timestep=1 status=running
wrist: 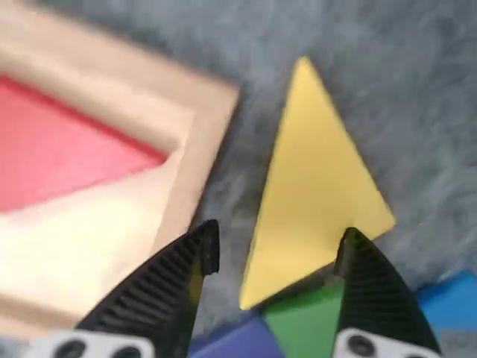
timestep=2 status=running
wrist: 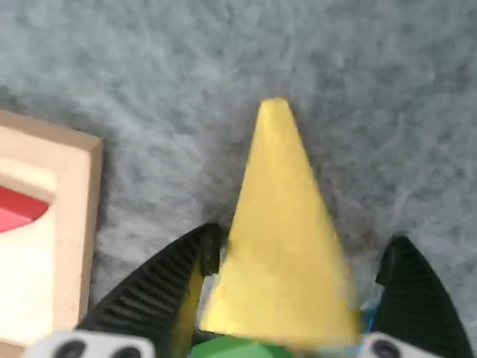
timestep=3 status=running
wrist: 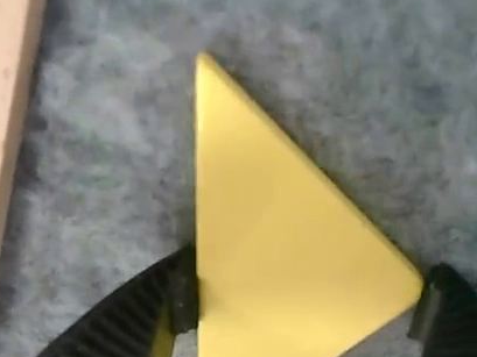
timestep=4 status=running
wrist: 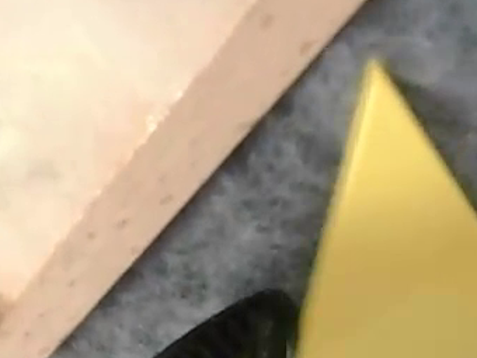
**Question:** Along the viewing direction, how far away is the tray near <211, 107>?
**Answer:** ~10.3 centimeters

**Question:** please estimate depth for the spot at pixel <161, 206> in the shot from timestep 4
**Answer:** ~11.3 centimeters

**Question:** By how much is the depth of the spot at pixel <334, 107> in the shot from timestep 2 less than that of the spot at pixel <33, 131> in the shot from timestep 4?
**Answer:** 2.2 centimeters

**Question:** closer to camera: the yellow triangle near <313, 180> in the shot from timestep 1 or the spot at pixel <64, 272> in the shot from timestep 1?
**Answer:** The yellow triangle near <313, 180> in the shot from timestep 1

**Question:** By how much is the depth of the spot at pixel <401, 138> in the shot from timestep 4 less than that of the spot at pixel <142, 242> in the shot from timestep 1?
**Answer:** 3.1 centimeters

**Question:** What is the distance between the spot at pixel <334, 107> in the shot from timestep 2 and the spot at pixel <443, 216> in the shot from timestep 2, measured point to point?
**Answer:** ~5.3 centimeters

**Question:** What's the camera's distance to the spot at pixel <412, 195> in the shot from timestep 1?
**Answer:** ~12.2 centimeters

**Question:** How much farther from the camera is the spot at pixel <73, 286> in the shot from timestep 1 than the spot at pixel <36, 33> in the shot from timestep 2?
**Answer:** 5.1 centimeters

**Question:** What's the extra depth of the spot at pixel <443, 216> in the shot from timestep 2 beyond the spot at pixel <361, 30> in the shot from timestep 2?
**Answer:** ~2.5 centimeters

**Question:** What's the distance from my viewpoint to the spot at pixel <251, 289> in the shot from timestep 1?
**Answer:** ~12.8 centimeters

